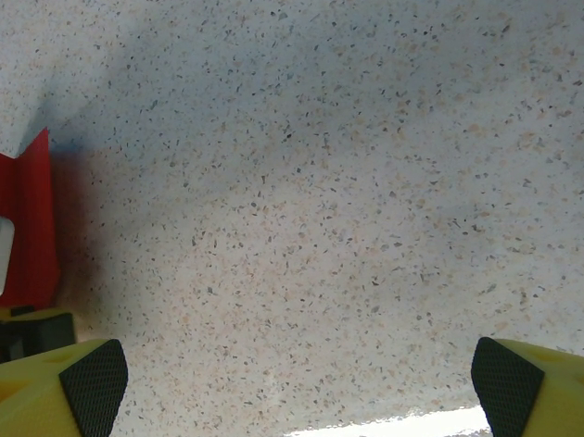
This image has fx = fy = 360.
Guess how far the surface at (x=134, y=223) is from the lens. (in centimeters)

Roughly 24.5 centimeters.

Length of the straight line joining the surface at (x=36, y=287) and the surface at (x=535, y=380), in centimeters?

Roughly 31.0 centimeters.

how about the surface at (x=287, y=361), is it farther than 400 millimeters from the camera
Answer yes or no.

No.

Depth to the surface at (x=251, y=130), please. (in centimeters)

Roughly 21.1 centimeters.

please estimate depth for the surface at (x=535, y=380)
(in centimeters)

Roughly 7.0 centimeters.

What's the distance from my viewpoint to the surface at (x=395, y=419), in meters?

Roughly 0.174 meters.

